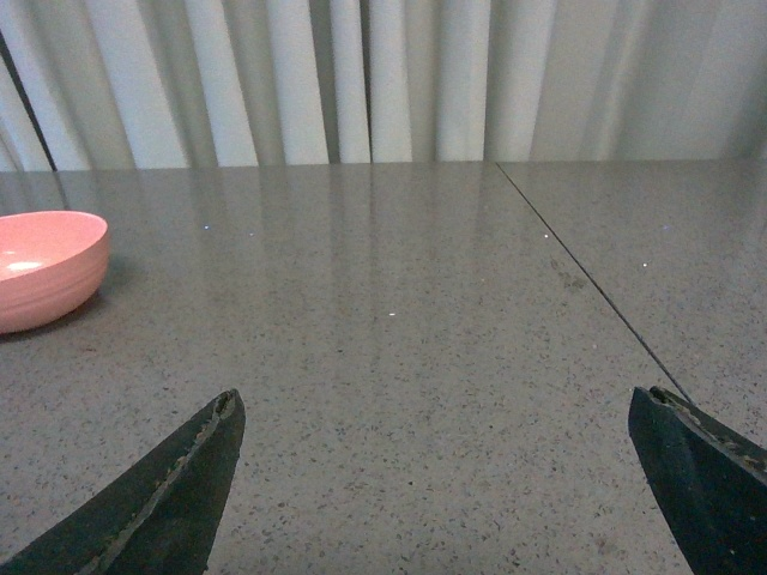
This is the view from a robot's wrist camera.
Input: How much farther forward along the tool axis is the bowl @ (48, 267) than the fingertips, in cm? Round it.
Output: 20 cm
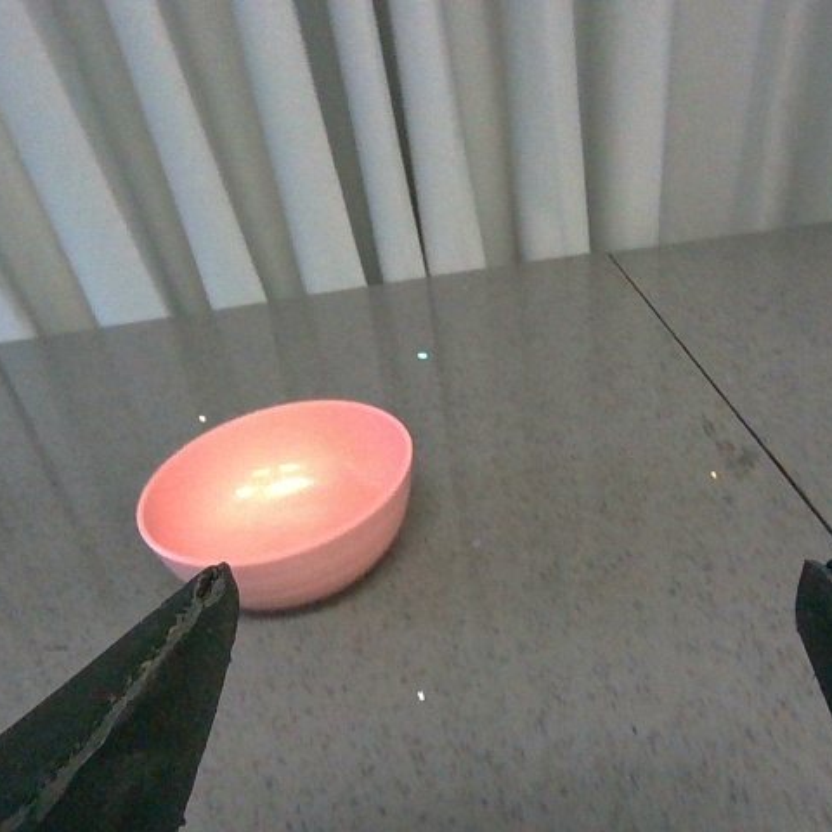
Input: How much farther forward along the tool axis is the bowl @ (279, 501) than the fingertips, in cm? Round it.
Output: 24 cm
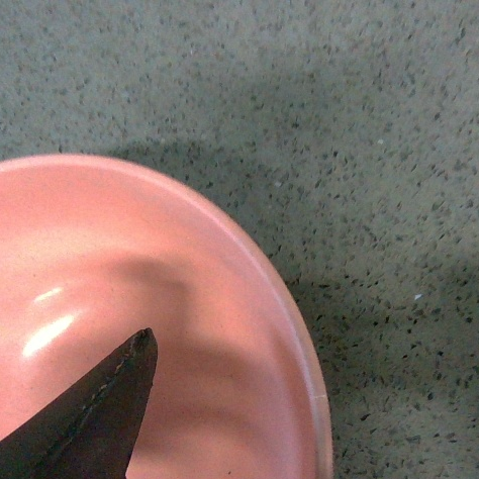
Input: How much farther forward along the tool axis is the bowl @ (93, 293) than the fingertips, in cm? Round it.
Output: 4 cm
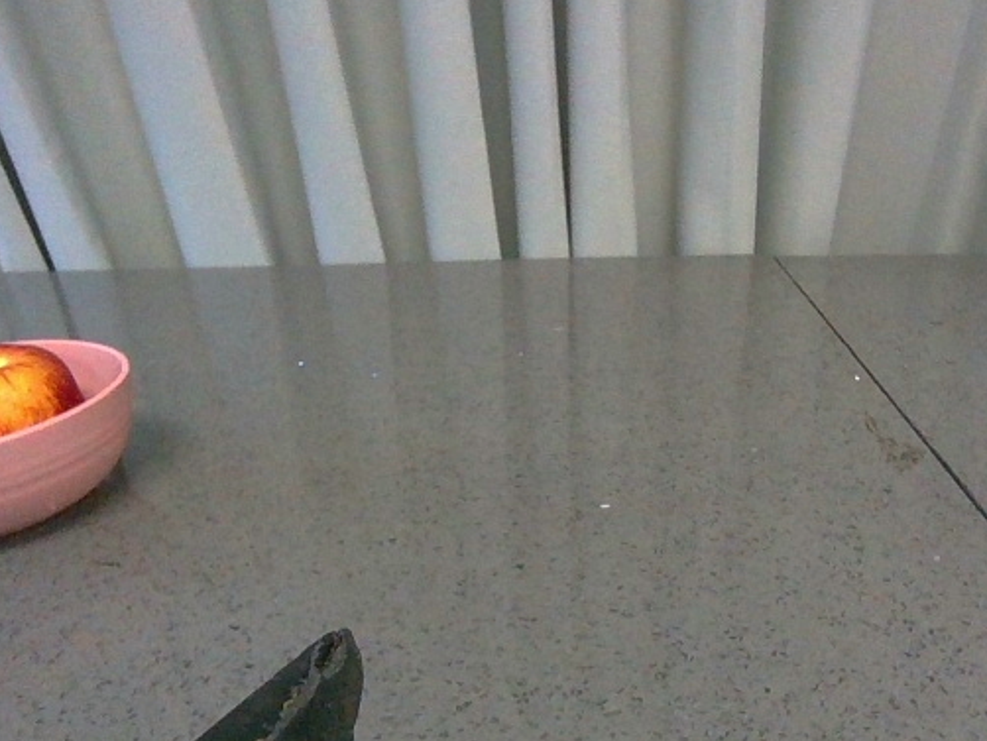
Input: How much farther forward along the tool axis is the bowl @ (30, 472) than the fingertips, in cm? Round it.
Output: 19 cm
